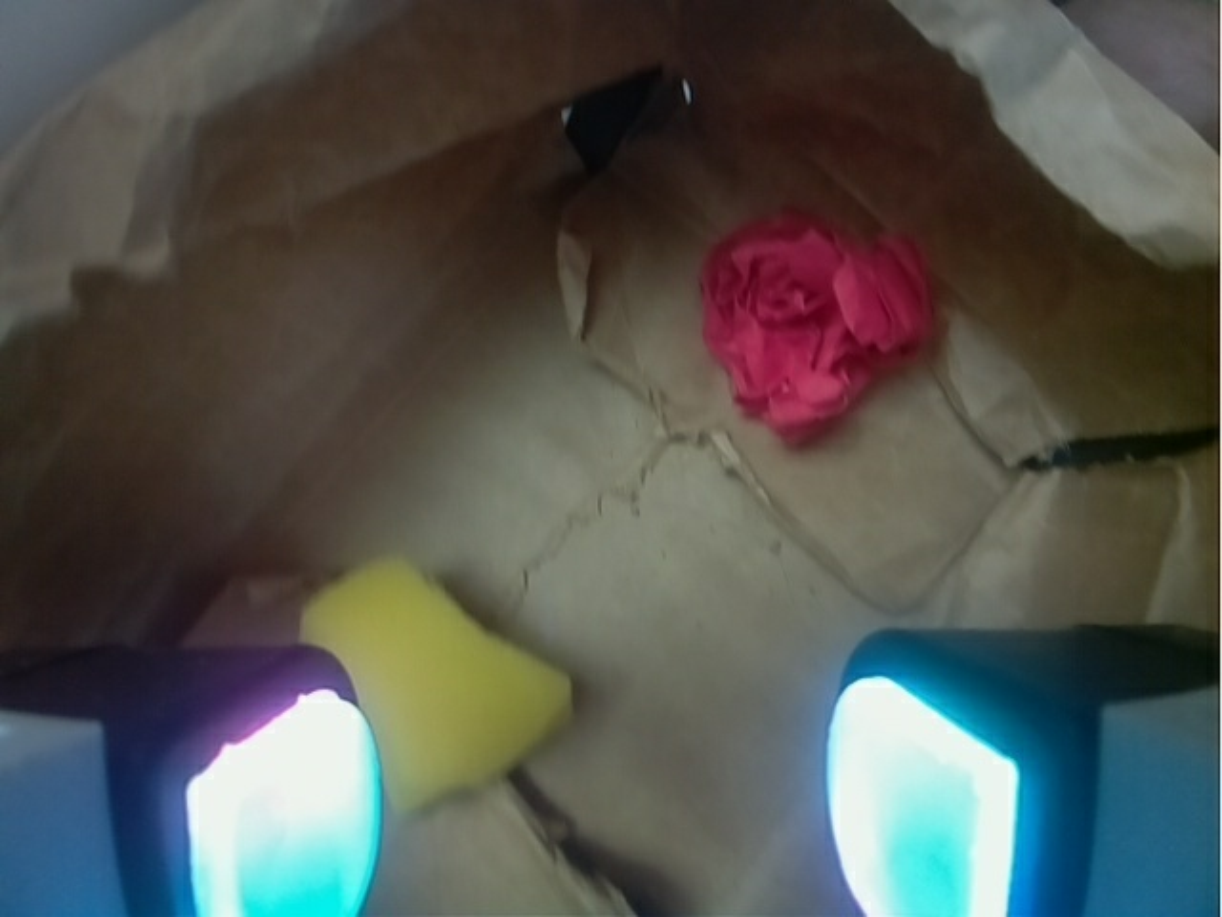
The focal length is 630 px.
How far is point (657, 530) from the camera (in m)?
0.193
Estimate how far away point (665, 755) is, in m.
0.177
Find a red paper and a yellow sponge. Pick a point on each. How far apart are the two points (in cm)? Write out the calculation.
Red paper: pixel (812, 314), depth ≈ 17.0 cm
Yellow sponge: pixel (436, 675), depth ≈ 14.7 cm
Difference in the image plane ≈ 13.3 cm
Depth difference = 17.0 - 14.7 = 2.3 cm
Distance = √(difference in the image plane² + depth difference²) = √(13.3² + 2.3²) = 13.5 cm
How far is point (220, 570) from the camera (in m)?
0.191
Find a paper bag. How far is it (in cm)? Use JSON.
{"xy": [289, 285], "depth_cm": 16.2}
